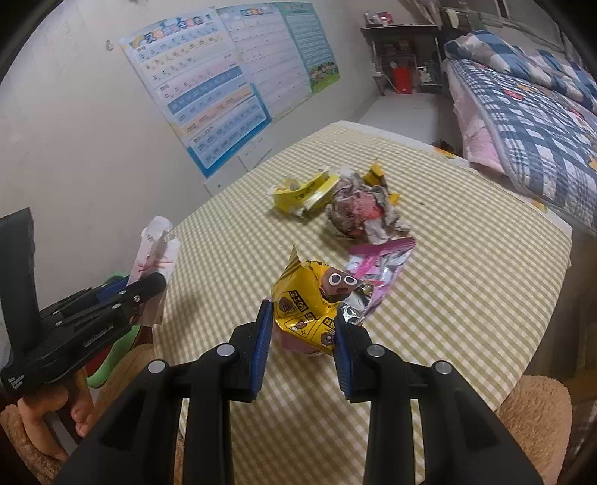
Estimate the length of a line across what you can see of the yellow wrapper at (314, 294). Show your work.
True size ≈ 4.2 cm
Opposite edges: (294, 335), (329, 265)
Size in pixels = sqrt((329 - 294)^2 + (335 - 265)^2) = 78 px
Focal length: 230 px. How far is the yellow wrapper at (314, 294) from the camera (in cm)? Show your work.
Depth = focal length * true size / size in pixels = 230 * 4.2 / 78 = 12.4 cm
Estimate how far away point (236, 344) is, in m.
0.08
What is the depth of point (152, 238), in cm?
17.3
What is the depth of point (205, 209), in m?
0.43
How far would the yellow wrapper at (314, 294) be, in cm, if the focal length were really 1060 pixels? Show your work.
Depth = focal length * true size / size in pixels = 1060 * 4.2 / 78 = 57.1 cm
